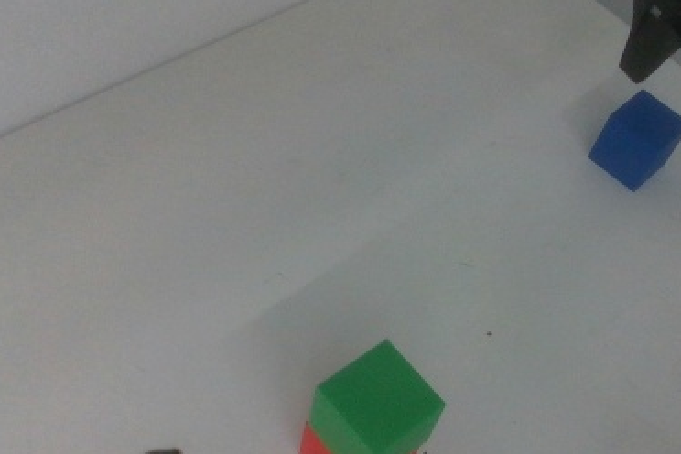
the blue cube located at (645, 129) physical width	6 centimetres.
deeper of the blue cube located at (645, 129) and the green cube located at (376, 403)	The blue cube.
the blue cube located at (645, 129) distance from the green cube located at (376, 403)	38 centimetres.
